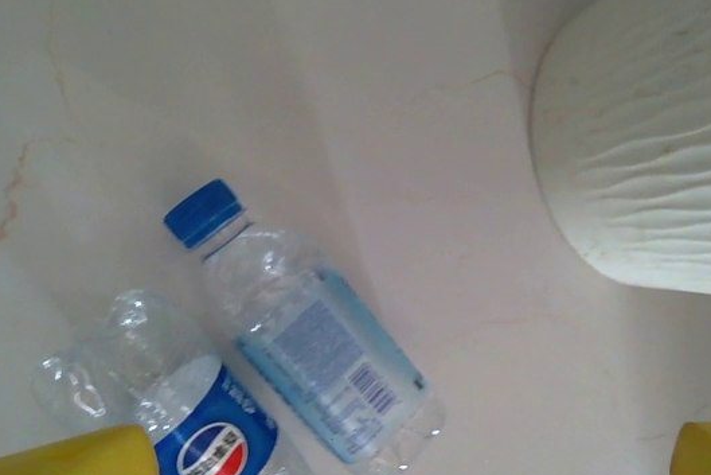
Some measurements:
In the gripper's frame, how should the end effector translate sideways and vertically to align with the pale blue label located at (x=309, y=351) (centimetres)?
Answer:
left by 4.4 centimetres / down by 6.6 centimetres
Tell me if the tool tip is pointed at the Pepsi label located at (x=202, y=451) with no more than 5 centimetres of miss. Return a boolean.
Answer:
false
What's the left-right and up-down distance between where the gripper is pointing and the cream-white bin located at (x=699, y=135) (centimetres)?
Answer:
right by 13.7 centimetres / up by 1.5 centimetres
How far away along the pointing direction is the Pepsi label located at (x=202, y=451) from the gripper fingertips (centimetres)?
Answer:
8.3 centimetres
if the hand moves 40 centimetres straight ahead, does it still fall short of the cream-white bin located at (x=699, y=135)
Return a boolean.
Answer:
false
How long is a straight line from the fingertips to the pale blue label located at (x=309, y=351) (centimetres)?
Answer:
14.4 centimetres
